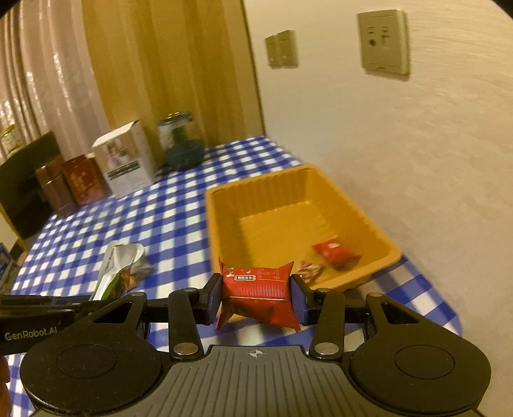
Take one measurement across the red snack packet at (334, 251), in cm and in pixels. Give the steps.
Actual span ≈ 2.9 cm
Endpoints: (327, 261), (340, 244)
Apparent span = √((340 − 327)² + (261 − 244)²) = 21 px
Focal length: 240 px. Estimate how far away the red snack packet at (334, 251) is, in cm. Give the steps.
Depth = focal length × actual span ÷ apparent span = 240 × 2.9 ÷ 21 = 33.1 cm
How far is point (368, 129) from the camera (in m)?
0.316
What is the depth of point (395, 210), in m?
0.316
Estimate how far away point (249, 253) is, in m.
0.383
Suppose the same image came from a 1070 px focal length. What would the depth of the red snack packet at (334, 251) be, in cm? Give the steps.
Depth = focal length × actual span ÷ apparent span = 1070 × 2.9 ÷ 21 = 147.8 cm
